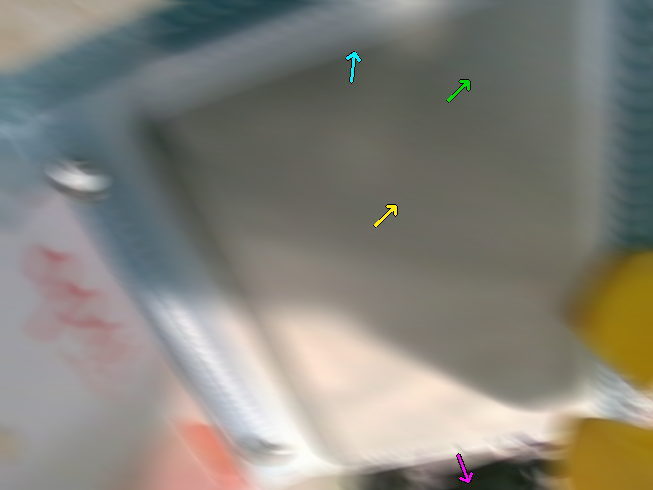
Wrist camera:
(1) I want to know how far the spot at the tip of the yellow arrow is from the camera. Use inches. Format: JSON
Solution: {"result_in": 3.1}
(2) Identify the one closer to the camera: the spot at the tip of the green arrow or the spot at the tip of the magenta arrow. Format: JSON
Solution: {"result": "spot at the tip of the green arrow"}
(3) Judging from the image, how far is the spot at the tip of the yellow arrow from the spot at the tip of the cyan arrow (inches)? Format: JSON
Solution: {"result_in": 0.9}
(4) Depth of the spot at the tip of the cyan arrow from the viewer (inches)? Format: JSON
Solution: {"result_in": 2.6}
